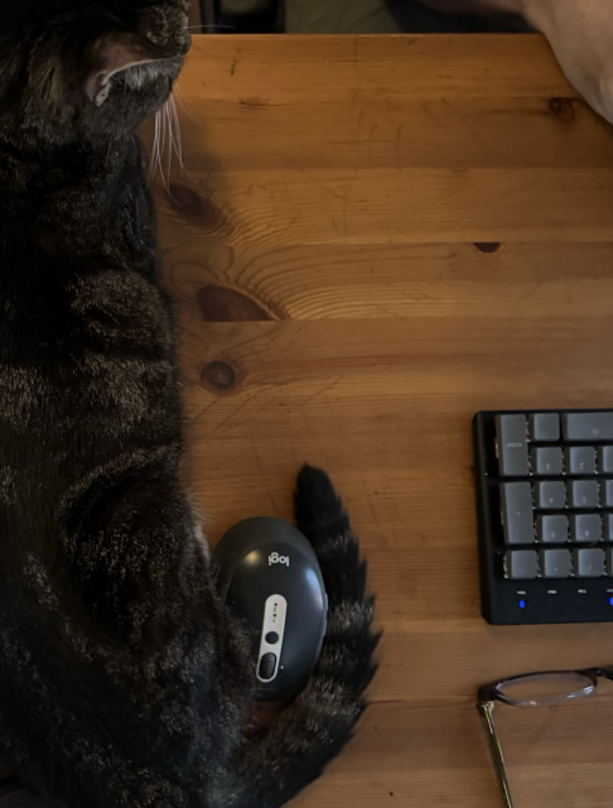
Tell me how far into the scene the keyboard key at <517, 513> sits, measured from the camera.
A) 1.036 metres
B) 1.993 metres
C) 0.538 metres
C) 0.538 metres
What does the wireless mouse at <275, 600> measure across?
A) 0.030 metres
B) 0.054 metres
B) 0.054 metres
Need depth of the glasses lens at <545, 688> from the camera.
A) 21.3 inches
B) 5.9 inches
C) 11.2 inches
A) 21.3 inches
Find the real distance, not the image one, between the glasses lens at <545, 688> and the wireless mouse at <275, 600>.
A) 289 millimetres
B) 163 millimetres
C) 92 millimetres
B) 163 millimetres
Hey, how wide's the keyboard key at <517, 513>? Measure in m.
0.017 metres
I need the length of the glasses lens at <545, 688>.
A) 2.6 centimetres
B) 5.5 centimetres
B) 5.5 centimetres
